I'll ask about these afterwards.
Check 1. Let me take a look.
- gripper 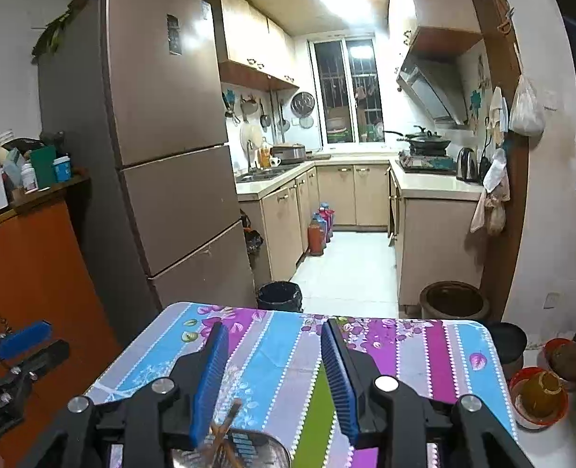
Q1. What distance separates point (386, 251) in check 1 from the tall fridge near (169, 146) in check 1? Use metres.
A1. 2.234

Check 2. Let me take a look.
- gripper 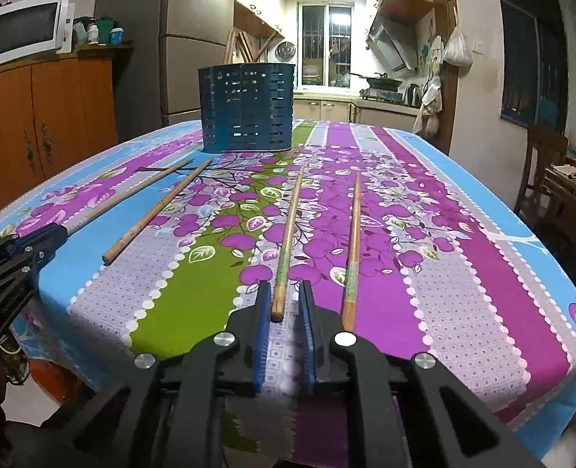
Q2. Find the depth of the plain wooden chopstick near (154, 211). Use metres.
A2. 0.209

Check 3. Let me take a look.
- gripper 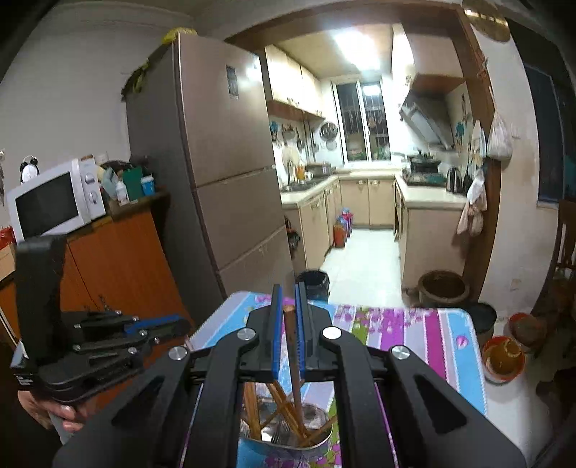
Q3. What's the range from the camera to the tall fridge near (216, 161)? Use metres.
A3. 0.833

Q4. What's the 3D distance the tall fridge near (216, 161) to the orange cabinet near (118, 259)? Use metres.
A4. 0.574

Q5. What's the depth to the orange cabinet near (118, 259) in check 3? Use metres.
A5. 0.691

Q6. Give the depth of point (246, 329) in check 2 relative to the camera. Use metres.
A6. 0.082

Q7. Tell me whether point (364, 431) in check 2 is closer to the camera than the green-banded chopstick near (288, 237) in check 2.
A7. yes

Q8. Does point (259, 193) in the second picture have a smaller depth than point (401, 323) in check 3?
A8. yes

